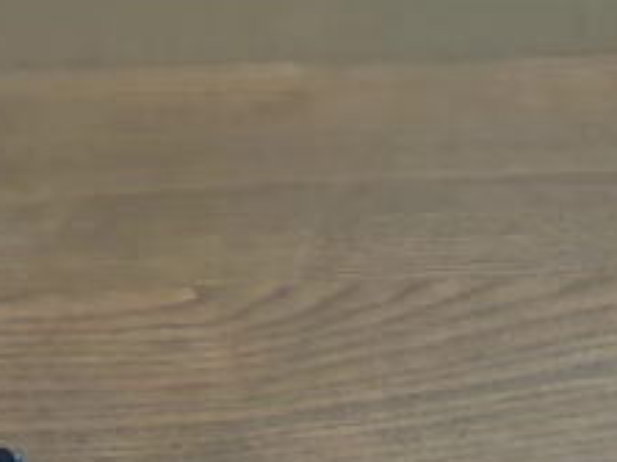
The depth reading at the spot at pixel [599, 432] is 31.4 cm.
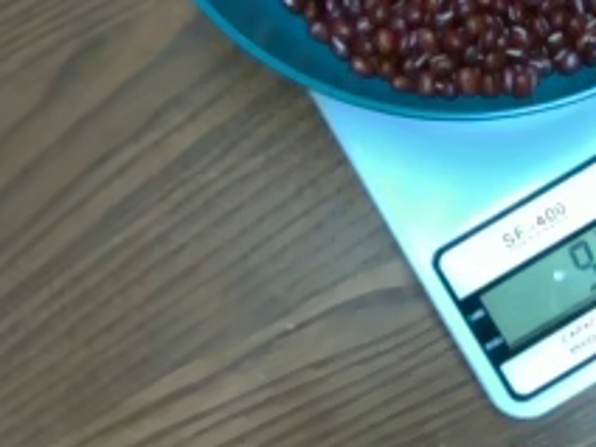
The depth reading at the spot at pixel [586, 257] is 28.0 cm.
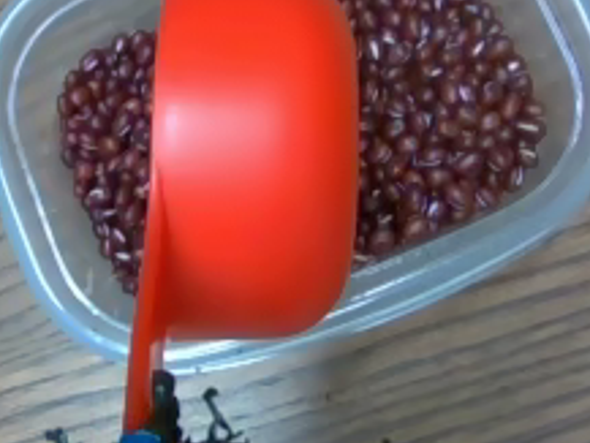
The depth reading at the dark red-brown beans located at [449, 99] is 25.4 cm.
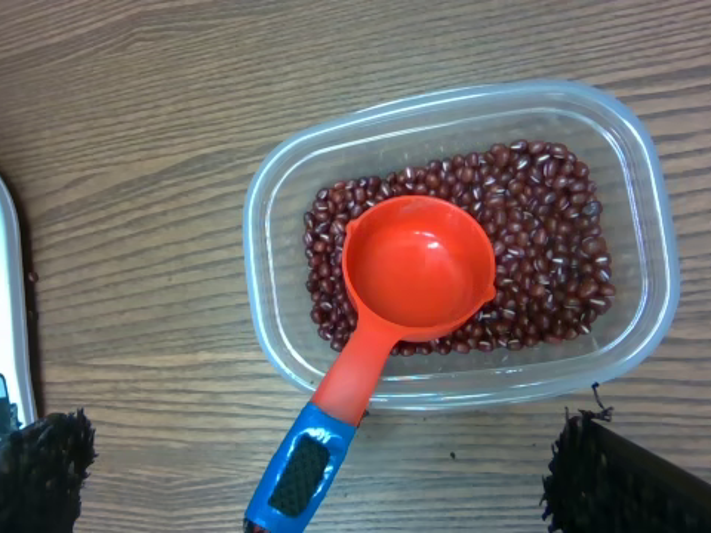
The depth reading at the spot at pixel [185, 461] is 27.8 cm.
